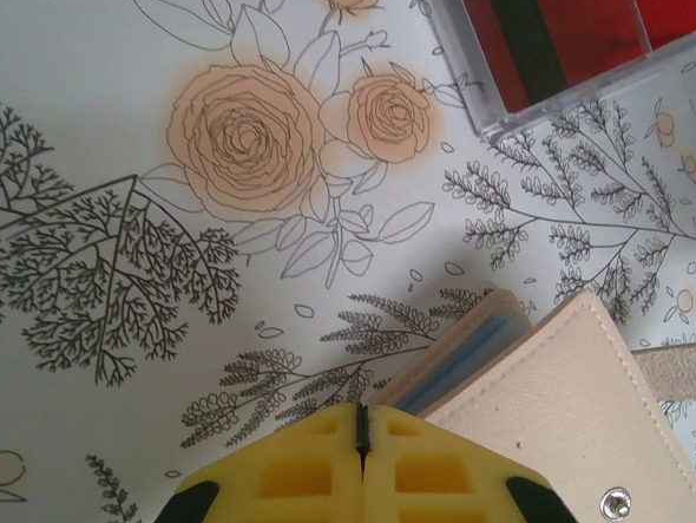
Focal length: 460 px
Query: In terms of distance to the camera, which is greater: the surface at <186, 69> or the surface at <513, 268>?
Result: Ranking the surface at <186, 69> and the surface at <513, 268> by depth, the farther comes out as the surface at <513, 268>.
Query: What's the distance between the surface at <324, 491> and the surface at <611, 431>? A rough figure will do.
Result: The actual distance between the surface at <324, 491> and the surface at <611, 431> is close to 3 inches.
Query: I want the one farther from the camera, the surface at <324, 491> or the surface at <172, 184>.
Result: From the camera's viewpoint, the farther of the surface at <324, 491> and the surface at <172, 184> is the surface at <172, 184>.
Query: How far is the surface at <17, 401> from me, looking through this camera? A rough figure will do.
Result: The image puts the surface at <17, 401> at a depth of 4 inches.
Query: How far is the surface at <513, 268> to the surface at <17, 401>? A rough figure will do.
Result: The distance of the surface at <513, 268> from the surface at <17, 401> is about 5 inches.
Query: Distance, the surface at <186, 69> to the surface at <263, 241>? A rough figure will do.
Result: The surface at <186, 69> and the surface at <263, 241> are 2 inches apart.
